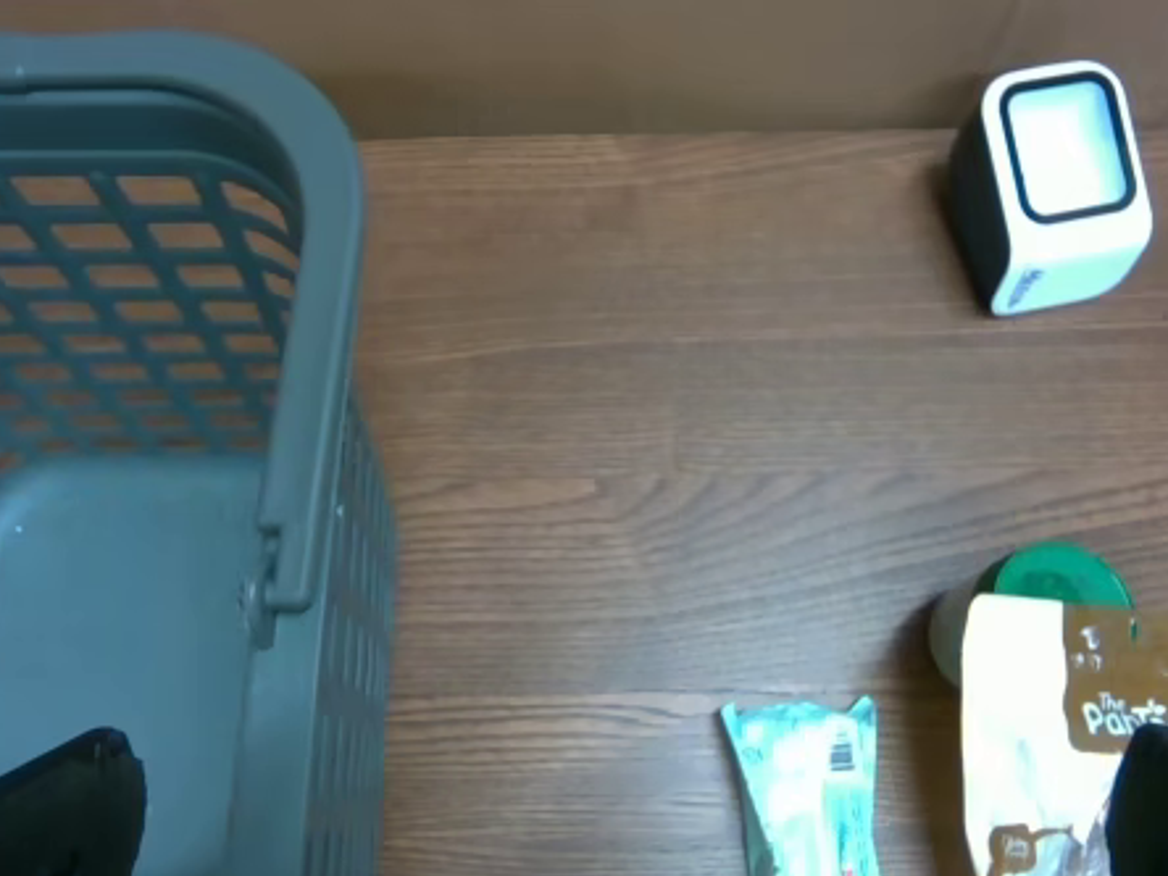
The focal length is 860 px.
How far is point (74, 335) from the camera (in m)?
0.366
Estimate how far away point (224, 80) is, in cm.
24.3
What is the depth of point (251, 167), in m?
0.262
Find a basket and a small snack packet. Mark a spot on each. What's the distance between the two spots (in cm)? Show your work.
Basket: at (77, 527), depth: about 45.7 cm
Small snack packet: at (801, 745), depth: about 42.7 cm
Offset in the image plane: about 39.7 cm
Depth offset = 45.7 - 42.7 = 3.0 cm
Distance = sqrt(offset in the image plane^2 + depth offset^2) = sqrt(39.7^2 + 3.0^2) = 39.8 cm
